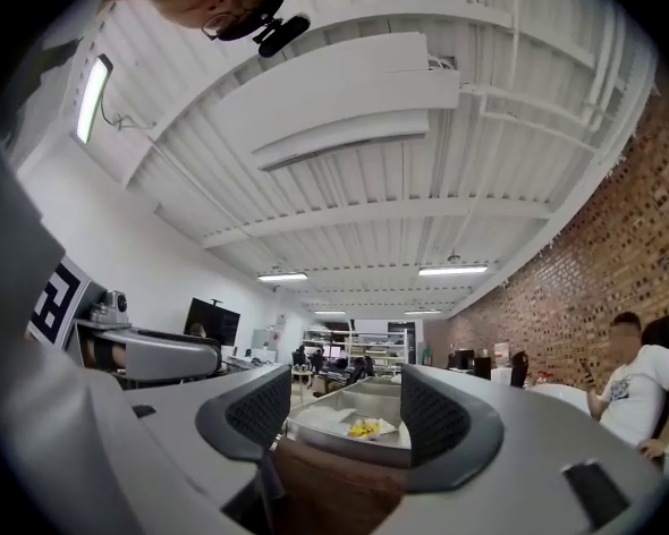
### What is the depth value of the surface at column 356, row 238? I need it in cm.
283 cm, roughly.

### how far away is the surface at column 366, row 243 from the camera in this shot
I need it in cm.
Estimated at 293 cm.

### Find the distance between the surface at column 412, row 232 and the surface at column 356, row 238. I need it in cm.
Somewhere around 91 cm.

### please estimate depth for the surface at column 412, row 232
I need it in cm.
About 252 cm.

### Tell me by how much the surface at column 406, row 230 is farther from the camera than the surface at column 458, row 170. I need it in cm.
It's 103 cm deeper.

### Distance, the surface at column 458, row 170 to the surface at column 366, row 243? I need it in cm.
It's about 178 cm.

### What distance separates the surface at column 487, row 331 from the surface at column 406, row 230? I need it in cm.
I'd say 330 cm.

